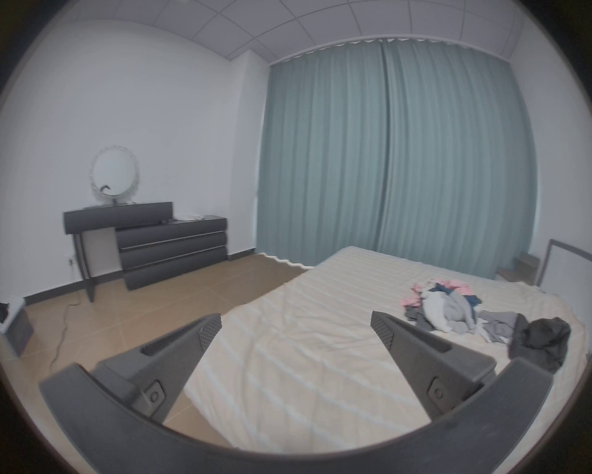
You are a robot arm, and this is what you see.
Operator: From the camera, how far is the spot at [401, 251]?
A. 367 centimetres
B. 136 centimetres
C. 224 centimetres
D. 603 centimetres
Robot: B
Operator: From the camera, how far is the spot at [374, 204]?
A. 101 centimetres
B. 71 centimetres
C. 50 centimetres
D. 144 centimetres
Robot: D
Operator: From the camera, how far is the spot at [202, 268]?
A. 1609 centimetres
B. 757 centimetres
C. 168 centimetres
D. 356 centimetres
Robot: C
